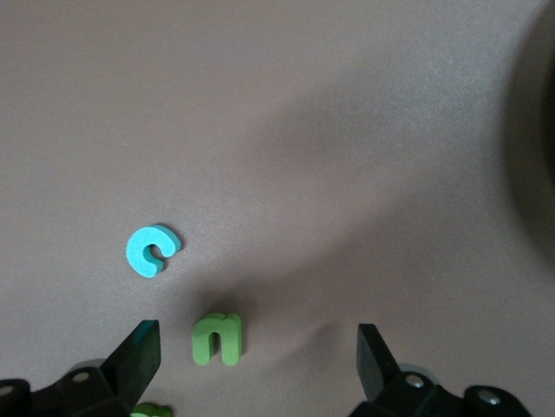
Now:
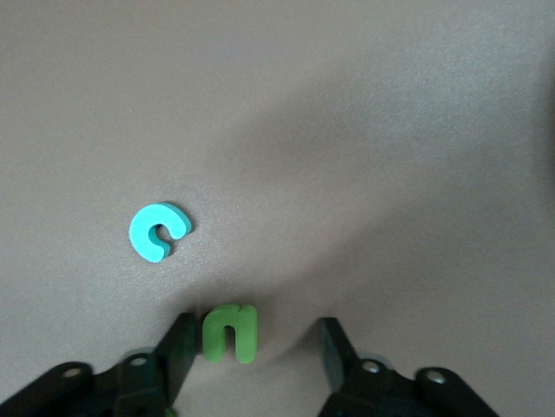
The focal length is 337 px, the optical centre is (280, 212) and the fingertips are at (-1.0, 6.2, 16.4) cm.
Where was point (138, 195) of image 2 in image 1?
[133, 218]
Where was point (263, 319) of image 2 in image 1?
[249, 324]
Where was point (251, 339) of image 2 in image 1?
[235, 344]
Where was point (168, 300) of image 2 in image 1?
[162, 310]
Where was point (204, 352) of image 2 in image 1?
[193, 357]
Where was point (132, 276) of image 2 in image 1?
[130, 290]
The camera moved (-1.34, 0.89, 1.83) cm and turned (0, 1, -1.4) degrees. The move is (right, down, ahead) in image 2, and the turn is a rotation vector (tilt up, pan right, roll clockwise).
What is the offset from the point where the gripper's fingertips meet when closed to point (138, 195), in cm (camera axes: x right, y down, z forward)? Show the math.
Match in image 1: (133, 218)
Lens distortion: small
Corrected for the turn = (133, 218) rotated by (0, -1, 1.4) degrees = (126, 214)
Shift in y = 214 - 195 = 19 px
Pixels from centre = 214 - 212 = 2 px
Depth = (focal length * move down - pixels from centre * move ahead) / shift = (337 * 0.89 - 2 * 1.83) / 19 = (299.93 - 3.66) / 19 = 296.27 / 19 = 15.6 cm
Right of the camera = (x - centre x) * depth / focal length = (138 - 280) * 15.6 / 337 = -6.6 cm
Down from the camera = (y - centre y) * depth / focal length = (195 - 212) * 15.6 / 337 = -0.8 cm
Offset = (right, down, depth) - fingertips = (-6.6, -0.8, 15.6) - (-1.0, 6.2, 16.4) = (-5.6, -7.0, -0.8) cm
Between the fingers? no
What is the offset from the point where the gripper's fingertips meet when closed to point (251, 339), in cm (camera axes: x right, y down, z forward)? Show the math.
Match in image 1: (235, 344)
Lens distortion: small
Corrected for the turn = (235, 344) rotated by (0, -1, 1.4) degrees = (226, 343)
Shift in x = 226 - 251 = -25 px
Pixels from centre = 226 - 280 = -54 px
Depth = (focal length * move right - pixels from centre * move ahead) / shift = (337 * (-1.34) - (-54) * 1.83) / (-25) = (-451.58 - (-98.82)) / (-25) = -352.76 / (-25) = 14.1 cm
Right of the camera = (x - centre x) * depth / focal length = (251 - 280) * 14.1 / 337 = -1.2 cm
Down from the camera = (y - centre y) * depth / focal length = (339 - 212) * 14.1 / 337 = 5.3 cm
Offset = (right, down, depth) - fingertips = (-1.2, 5.3, 14.1) - (-1.0, 6.2, 16.4) = (-0.2, -0.9, -2.3) cm
Between the fingers? maybe
